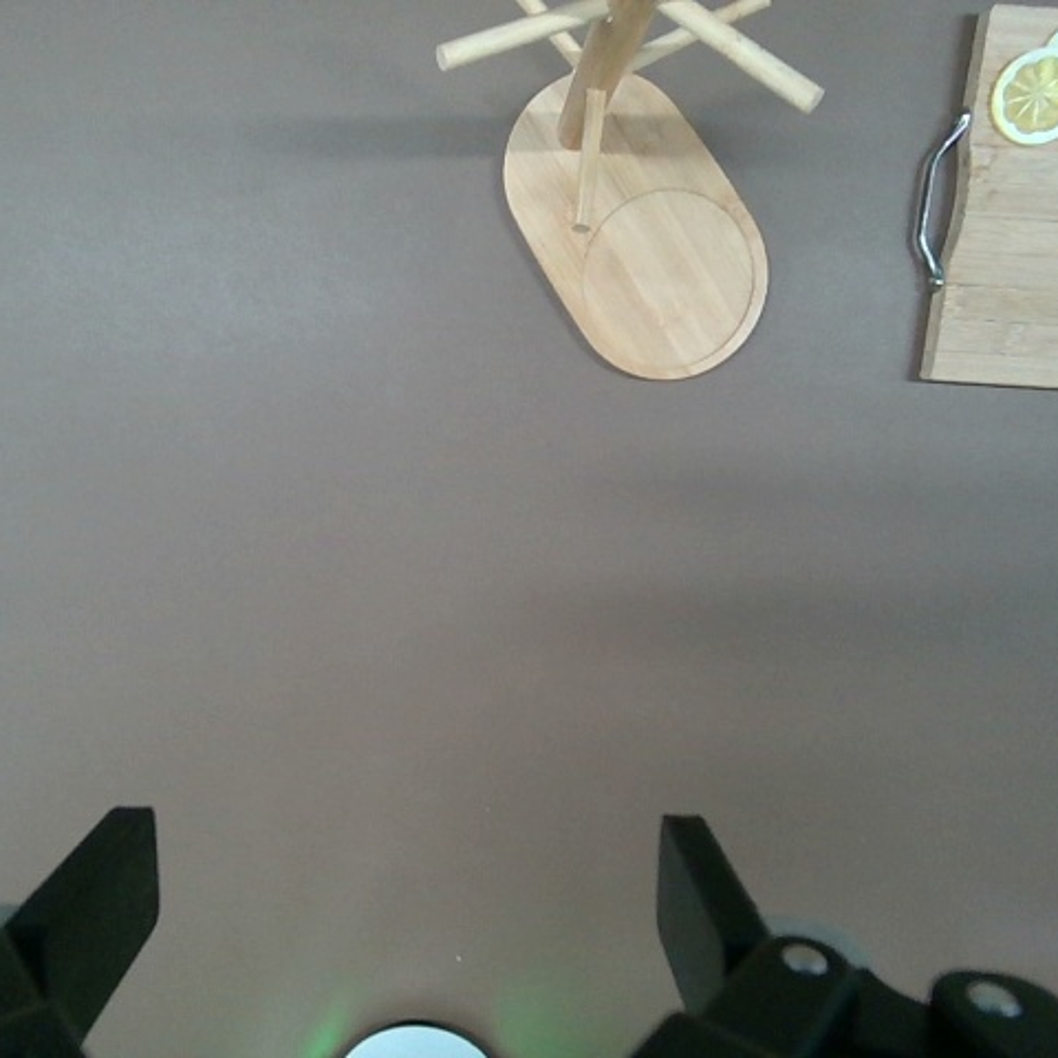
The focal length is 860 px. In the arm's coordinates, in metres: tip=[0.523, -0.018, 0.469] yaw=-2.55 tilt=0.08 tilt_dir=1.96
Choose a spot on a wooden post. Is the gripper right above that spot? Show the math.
Wooden post: at (616, 38)
Where the gripper would land: (459, 519)
Offset right in the picture ≈ 0.079 m
Offset up in the picture ≈ 0.246 m
Picture right, in the arm's axes = (cos(yaw), sin(yaw)) = (cos(-2.55), sin(-2.55)) = (-0.830, -0.558)
Picture up, in the arm's axes = (-sin(yaw), cos(yaw)) = (0.558, -0.830)
Move = offset right × picture right + offset up × picture up = 0.079 × (-0.830, -0.558) + 0.246 × (0.558, -0.830) = (0.072, -0.248) m
New position = tip + move = (0.523, -0.018) + (0.072, -0.248) = (0.595, -0.266) m
Distance to move = √(0.072² + (-0.248)²) = 0.258 m
Lined up (within 0.02 m)? 0.258 ≥ 0.02, so no
